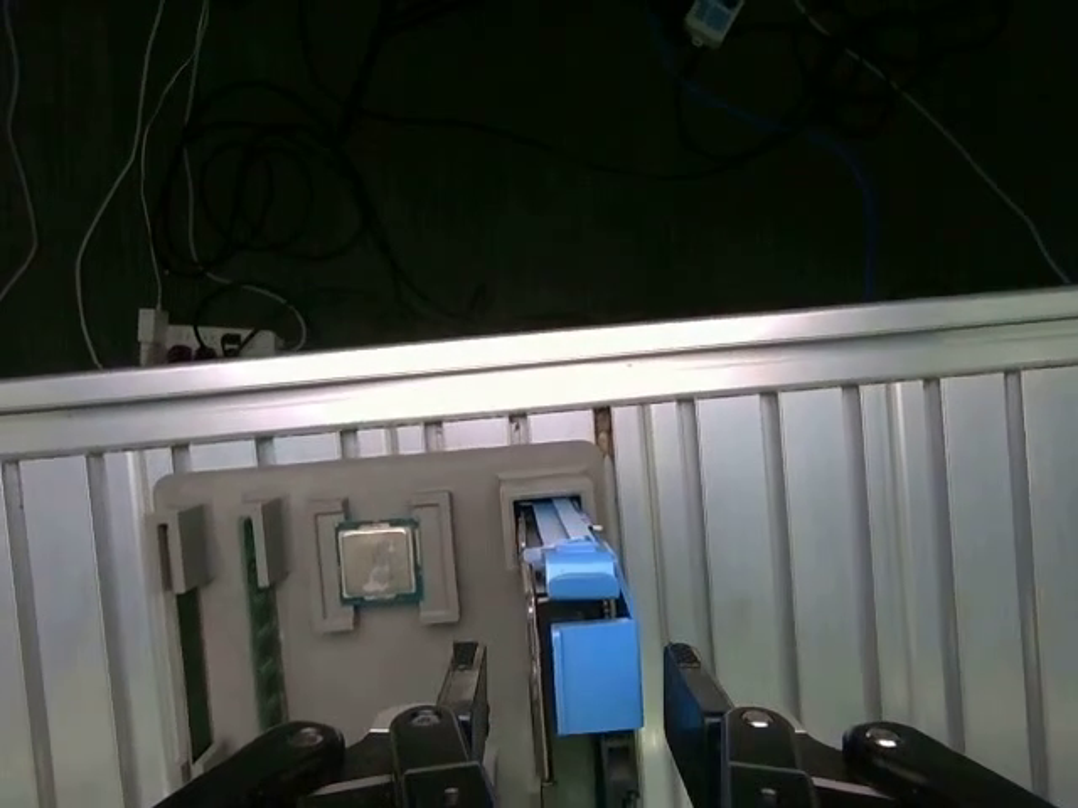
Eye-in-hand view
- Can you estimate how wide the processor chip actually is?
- 3.4 centimetres
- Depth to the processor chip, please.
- 29.5 centimetres
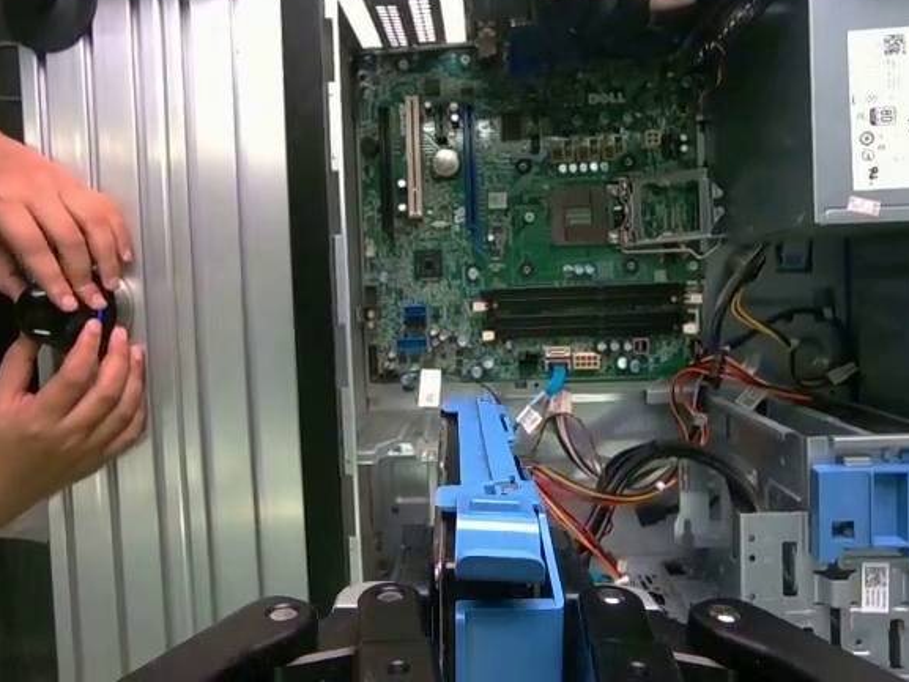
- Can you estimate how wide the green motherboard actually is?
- 24.7 centimetres
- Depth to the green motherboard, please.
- 45.4 centimetres
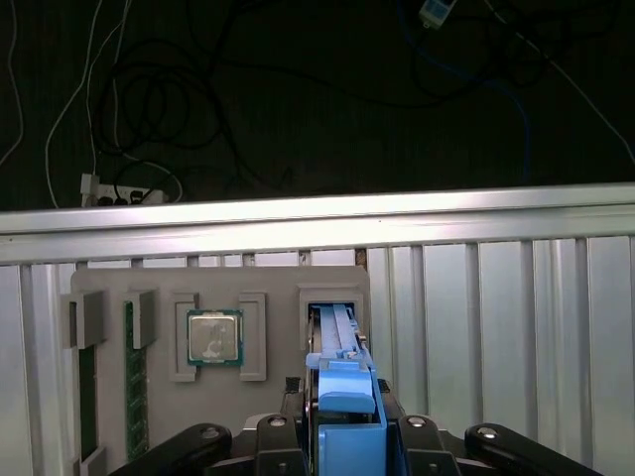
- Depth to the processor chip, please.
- 26.2 centimetres
